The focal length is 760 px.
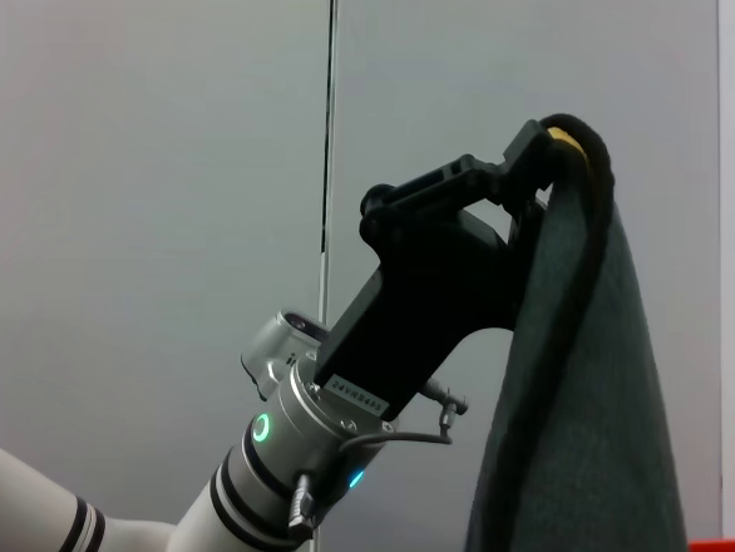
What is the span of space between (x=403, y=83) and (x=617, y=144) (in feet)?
0.70

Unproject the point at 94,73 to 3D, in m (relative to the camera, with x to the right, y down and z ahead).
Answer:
(-0.230, -0.171, 0.648)

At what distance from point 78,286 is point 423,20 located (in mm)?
382

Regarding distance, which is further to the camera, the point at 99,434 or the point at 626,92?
the point at 626,92

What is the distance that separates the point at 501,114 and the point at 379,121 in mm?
116

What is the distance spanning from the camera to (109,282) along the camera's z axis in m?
0.63

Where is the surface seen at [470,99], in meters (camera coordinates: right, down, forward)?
(0.095, -0.162, 0.700)

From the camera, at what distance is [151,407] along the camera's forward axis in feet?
2.06

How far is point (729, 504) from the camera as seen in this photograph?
28.28 inches

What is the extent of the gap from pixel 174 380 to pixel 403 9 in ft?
1.27

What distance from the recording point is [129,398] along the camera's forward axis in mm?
626

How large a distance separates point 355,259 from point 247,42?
0.21 metres

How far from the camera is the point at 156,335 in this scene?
634mm

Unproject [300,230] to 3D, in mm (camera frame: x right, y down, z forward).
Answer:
(-59, -40, 662)

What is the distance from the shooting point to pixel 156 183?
2.120 feet

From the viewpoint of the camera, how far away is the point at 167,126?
652 millimetres

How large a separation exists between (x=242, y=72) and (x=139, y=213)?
0.15m

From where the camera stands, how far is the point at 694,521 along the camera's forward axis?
0.72 meters

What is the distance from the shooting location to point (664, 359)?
721mm
